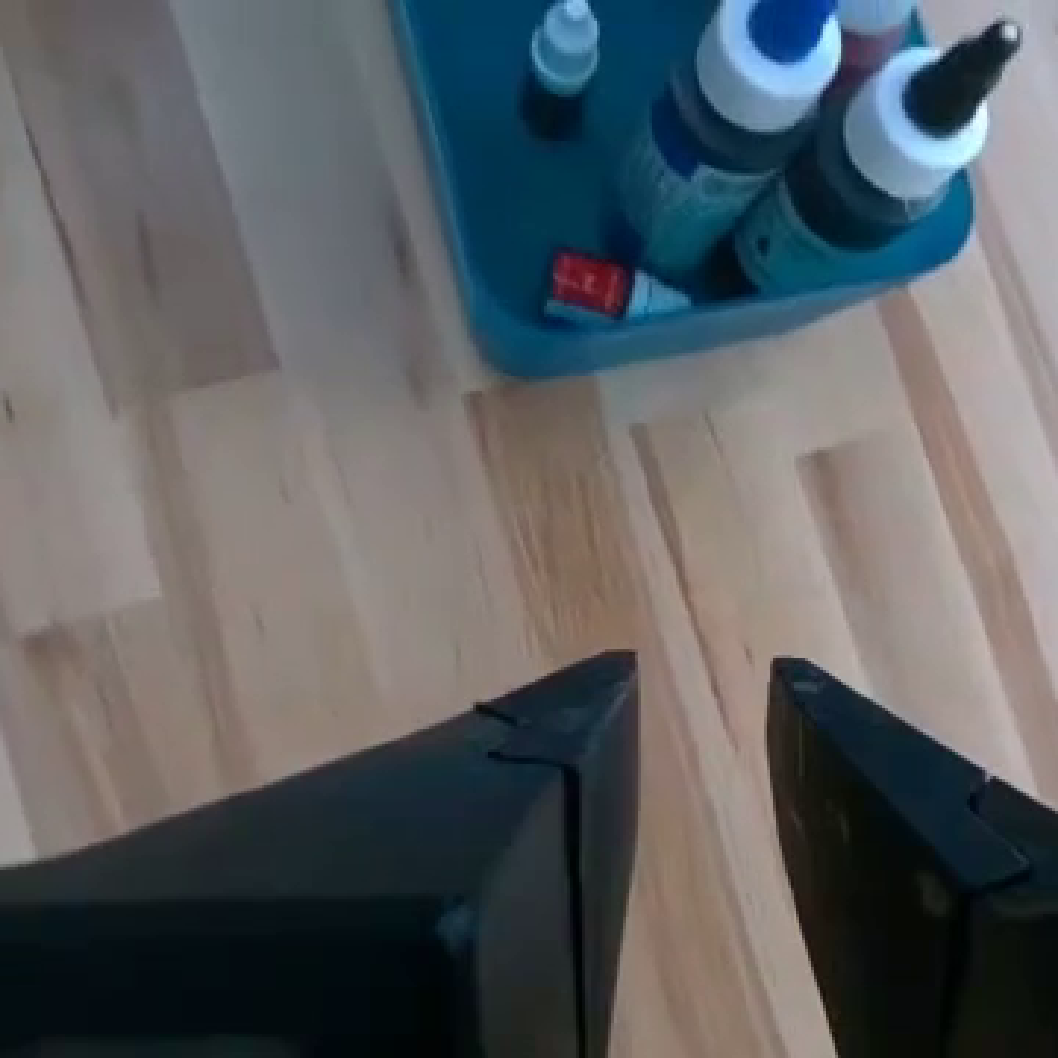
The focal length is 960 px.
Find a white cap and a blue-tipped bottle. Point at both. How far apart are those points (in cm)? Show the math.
White cap: pixel (909, 160), depth: about 19.5 cm
Blue-tipped bottle: pixel (733, 113), depth: about 19.9 cm
Difference across the image: about 3.7 cm
Depth difference = 19.9 - 19.5 = 0.4 cm
Distance = sqrt(difference across the image^2 + depth difference^2) = sqrt(3.7^2 + 0.4^2) = 3.7 cm
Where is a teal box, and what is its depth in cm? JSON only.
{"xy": [524, 189], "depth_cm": 27.6}
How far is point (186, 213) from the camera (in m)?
0.25
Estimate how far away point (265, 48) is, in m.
0.26
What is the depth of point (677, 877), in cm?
26.4
